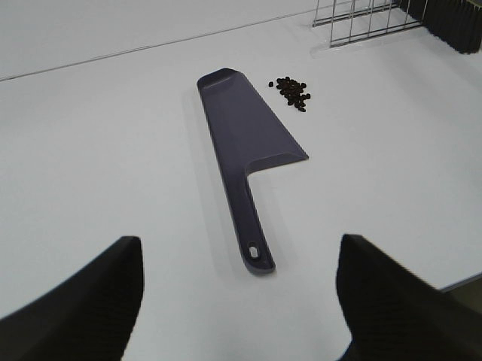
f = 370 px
(1) Is the grey-purple dustpan at pixel (x=245, y=138) still farther away than 30 centimeters along the line the tool tip is pointing?
Solution: Yes.
(2) Is the grey-purple dustpan at pixel (x=245, y=138) left or right of the gripper, and by how much?
Solution: Estimate: 1.3 centimeters to the right.
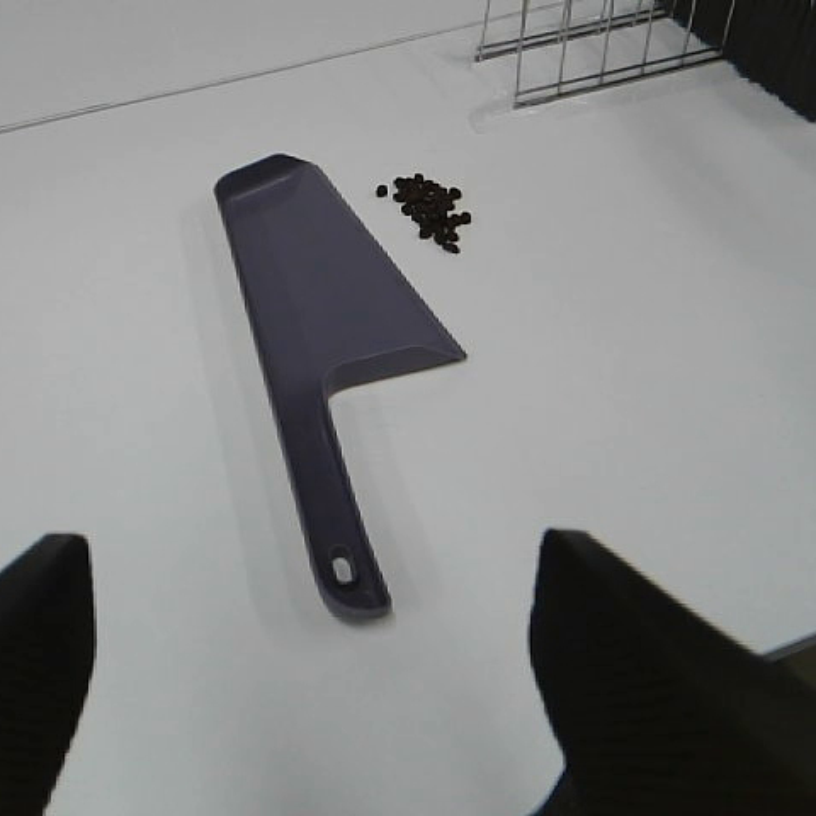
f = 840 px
(3) Is the dustpan at pixel (x=323, y=325) still farther away than 20 centimeters along the line the tool tip is pointing?
Solution: Yes.
(4) Is the dustpan at pixel (x=323, y=325) left or right of the gripper, and by how much?
Solution: Estimate: 1.3 centimeters to the right.
